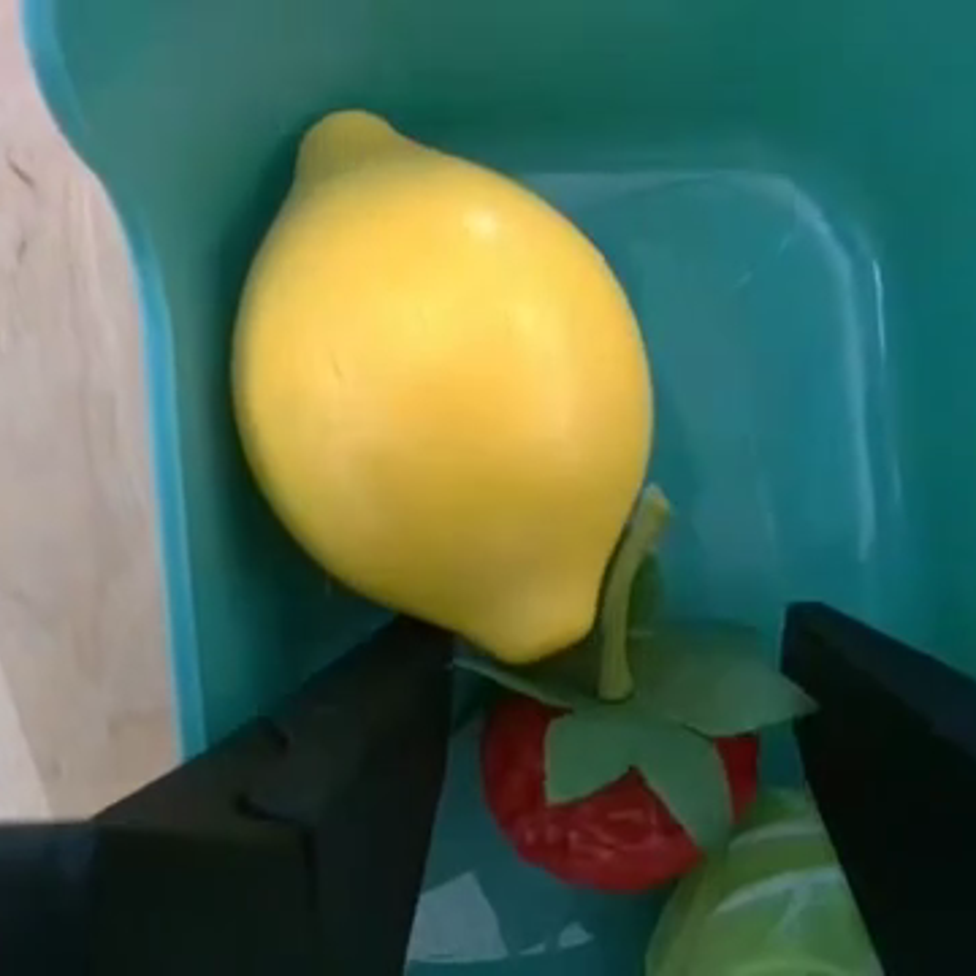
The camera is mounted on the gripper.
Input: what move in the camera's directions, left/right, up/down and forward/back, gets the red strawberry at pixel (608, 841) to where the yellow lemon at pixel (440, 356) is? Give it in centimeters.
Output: Left by 1.6 centimeters; up by 5.2 centimeters; back by 2.2 centimeters
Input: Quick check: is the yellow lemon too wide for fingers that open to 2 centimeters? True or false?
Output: True
